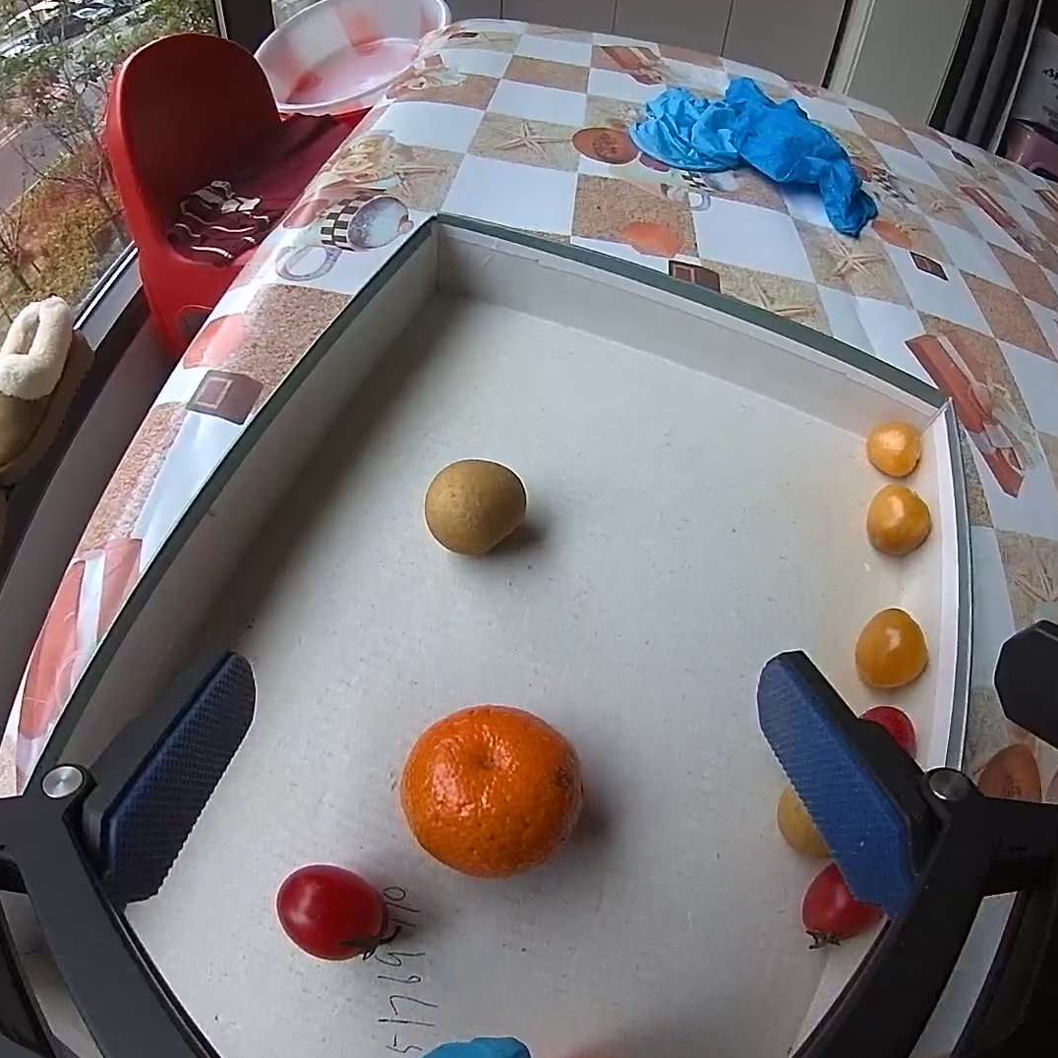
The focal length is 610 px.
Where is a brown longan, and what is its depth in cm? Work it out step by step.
Location: (475, 507)
Opposite edges: (437, 542), (510, 469)
Size in the image = sqrt((510 - 437)**2 + (542 - 469)**2) = 103 px
True size ~ 2.8 cm
Depth = focal length * true size / size in the image = 610 * 2.8 / 103 = 16.6 cm
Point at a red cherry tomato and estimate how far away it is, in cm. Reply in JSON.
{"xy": [331, 910], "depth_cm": 10.0}
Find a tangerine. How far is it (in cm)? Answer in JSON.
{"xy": [491, 790], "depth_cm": 10.7}
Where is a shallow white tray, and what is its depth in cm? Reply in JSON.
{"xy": [693, 319], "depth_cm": 20.6}
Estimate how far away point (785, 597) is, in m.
0.17
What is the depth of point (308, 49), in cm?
96.1
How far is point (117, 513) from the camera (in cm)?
17.4
